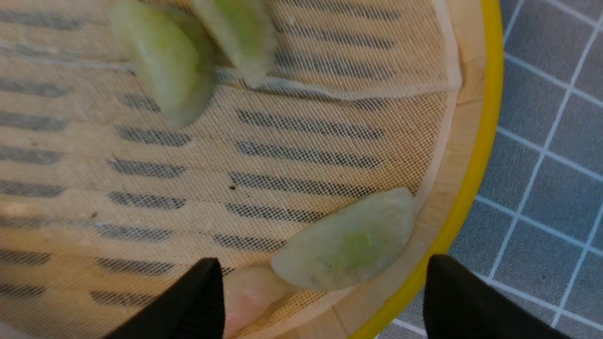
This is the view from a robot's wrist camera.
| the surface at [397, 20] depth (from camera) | 0.174 metres. |
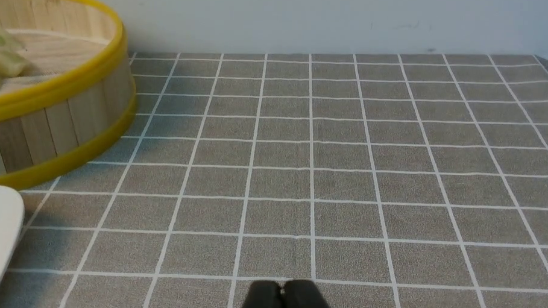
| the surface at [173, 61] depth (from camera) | 0.532 metres. |
